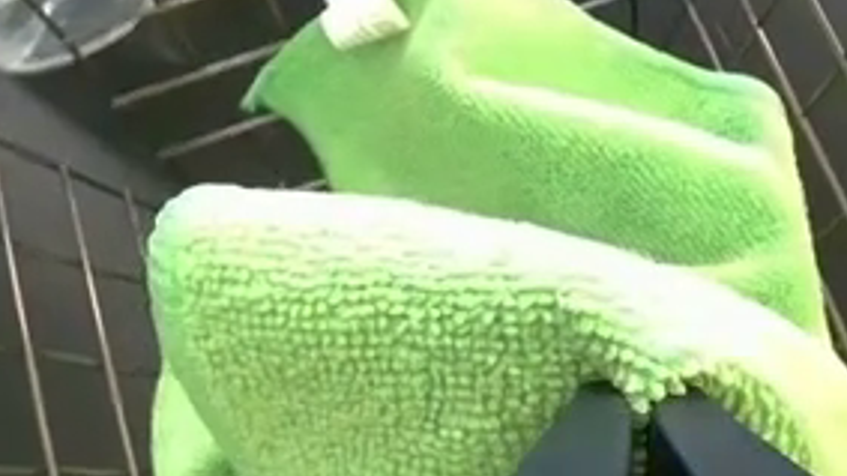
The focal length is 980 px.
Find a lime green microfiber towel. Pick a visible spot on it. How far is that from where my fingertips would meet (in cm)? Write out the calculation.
Where the fingertips would meet: pixel (659, 434), depth: about 10.9 cm
Lime green microfiber towel: pixel (516, 118), depth: about 22.2 cm
Forward = object depth - fingertip depth = 22.2 - 10.9 = 11.3 cm
Right of the fingertips: about -2.1 cm
Down from the fingertips: about -5.3 cm
Distance = sqrt(forward^2 + right^2 + down^2) = sqrt(11.3^2 + (-2.1)^2 + (-5.3)^2) = 12.7 cm
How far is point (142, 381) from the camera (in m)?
0.32
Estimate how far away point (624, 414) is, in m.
0.10
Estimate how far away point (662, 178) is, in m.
0.22
